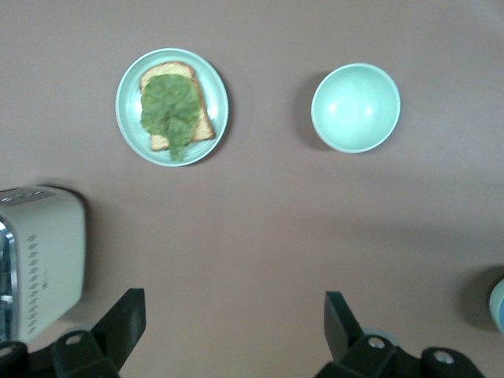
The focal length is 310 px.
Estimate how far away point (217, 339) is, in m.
0.627
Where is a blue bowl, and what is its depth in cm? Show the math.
Location: (356, 104)
Endpoints: (311, 107), (399, 107)
Size in the image = 399 - 311 = 88 px
True size ≈ 13.5 cm
Depth = focal length · true size / size in the image = 310 · 13.5 / 88 = 47.6 cm
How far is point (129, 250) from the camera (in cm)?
60.9
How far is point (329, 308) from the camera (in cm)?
13.8
